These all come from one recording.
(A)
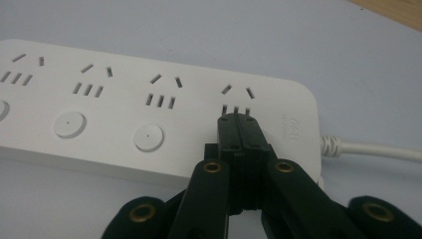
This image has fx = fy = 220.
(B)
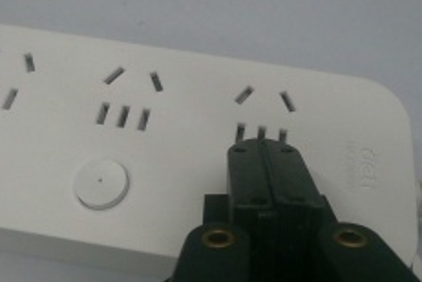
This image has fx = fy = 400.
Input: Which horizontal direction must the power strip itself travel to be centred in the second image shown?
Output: Right
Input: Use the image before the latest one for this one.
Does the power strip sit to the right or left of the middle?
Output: Left
